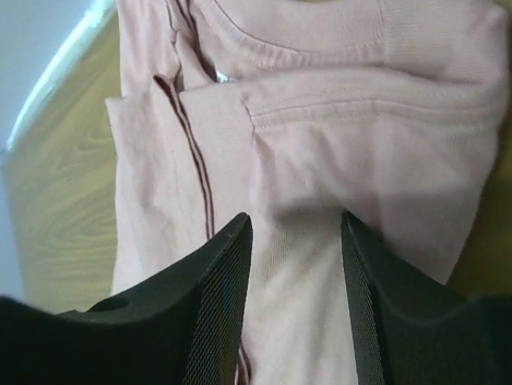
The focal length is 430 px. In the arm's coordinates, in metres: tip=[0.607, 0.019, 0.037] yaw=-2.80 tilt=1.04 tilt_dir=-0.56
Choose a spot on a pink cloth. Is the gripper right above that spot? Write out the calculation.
Pink cloth: pixel (361, 106)
Where the gripper would land: (315, 216)
Error right in the picture: about 0.023 m
Error up in the picture: about 0.040 m
Picture right, in the arm's axes = (cos(yaw), sin(yaw)) = (cos(-2.80), sin(-2.80)) = (-0.942, -0.335)
Picture up, in the arm's axes = (-sin(yaw), cos(yaw)) = (0.335, -0.942)
Move = error right * picture right + error up * picture up = 0.023 * (-0.942, -0.335) + 0.040 * (0.335, -0.942) = (-0.008, -0.045) m
Target = tip + move = (0.607, 0.019) + (-0.008, -0.045) = (0.599, -0.026) m
Distance to move = sqrt((-0.008)^2 + (-0.045)^2) = 0.046 m
Lined up (within 0.02 m)? 0.046 >= 0.02, so no
